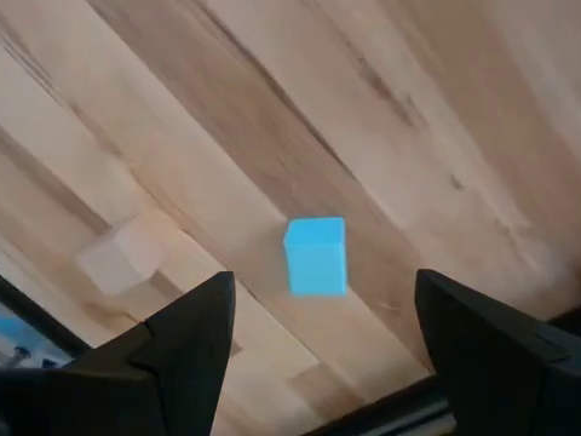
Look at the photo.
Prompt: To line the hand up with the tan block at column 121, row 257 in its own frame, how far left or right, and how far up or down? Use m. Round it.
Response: Move the gripper 0.10 m left and 0.04 m down.

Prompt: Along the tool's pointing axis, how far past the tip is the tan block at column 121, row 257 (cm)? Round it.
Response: Looks like 9 cm.

